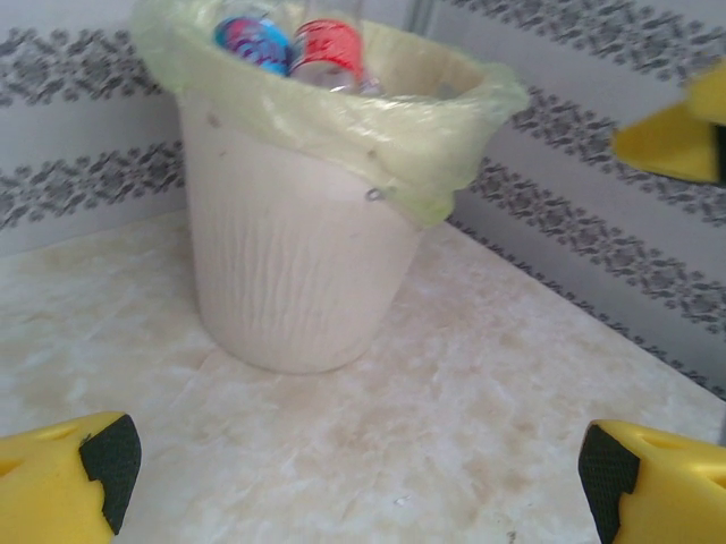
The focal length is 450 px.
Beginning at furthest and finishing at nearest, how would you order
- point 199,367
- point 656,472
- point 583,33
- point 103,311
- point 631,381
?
point 583,33 > point 631,381 > point 103,311 > point 199,367 > point 656,472

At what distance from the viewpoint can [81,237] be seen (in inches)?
21.84

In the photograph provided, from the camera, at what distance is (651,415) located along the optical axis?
1.740 ft

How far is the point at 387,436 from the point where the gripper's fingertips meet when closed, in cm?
36.4

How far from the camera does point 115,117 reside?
51.0 cm

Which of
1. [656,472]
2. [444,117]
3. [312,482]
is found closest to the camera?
[656,472]

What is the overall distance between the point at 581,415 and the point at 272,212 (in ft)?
1.38

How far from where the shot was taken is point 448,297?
2.040 feet

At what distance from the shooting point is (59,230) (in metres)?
0.54

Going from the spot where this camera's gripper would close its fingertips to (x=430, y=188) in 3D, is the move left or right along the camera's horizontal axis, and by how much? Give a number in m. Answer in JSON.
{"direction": "right", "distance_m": 0.055}

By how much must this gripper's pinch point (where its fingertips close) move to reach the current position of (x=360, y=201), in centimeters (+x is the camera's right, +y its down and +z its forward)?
(0.3, -8.8, 22.6)

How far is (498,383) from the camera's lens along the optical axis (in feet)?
1.70

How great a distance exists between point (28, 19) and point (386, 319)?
0.47 metres

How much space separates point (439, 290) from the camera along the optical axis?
0.63m

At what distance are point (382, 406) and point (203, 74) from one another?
342 millimetres

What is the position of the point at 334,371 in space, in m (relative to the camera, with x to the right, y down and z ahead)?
(-0.023, 0.103, 0.482)

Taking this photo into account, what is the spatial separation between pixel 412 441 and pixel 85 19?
528 mm

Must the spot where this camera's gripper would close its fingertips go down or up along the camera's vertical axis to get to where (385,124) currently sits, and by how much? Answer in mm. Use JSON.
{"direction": "up", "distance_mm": 129}

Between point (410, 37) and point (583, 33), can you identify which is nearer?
point (410, 37)

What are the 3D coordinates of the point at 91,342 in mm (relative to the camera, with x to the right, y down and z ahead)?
(-264, 67, 443)

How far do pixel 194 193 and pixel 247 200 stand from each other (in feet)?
0.24

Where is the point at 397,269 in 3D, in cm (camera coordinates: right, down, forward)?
(3.9, -0.6, 41.4)

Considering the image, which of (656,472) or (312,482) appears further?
(312,482)

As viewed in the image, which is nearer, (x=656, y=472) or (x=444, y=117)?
(x=656, y=472)

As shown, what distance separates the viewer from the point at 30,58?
424 millimetres

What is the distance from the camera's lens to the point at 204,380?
43.9 cm

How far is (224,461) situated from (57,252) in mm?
340
